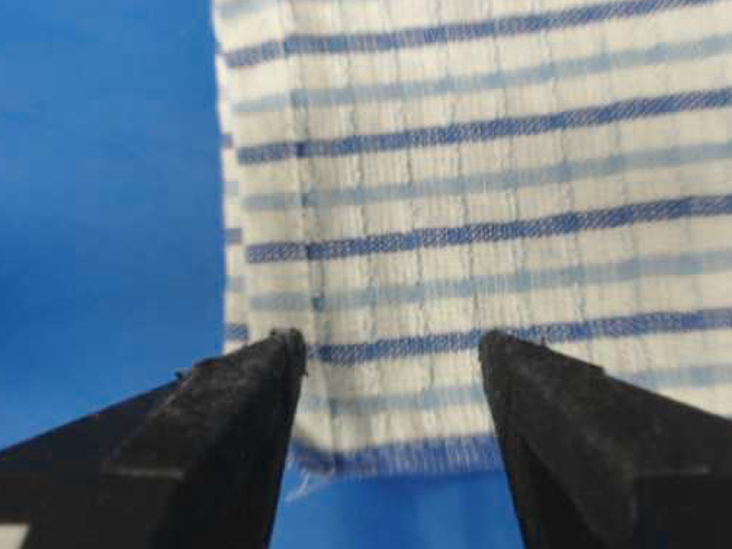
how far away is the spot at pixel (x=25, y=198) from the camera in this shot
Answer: 278 millimetres
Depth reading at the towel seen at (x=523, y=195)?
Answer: 245 millimetres
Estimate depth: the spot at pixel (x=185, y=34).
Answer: 277 millimetres
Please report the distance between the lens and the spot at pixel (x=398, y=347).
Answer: 245 millimetres
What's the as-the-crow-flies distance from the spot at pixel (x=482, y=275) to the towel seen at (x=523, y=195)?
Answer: 23 millimetres
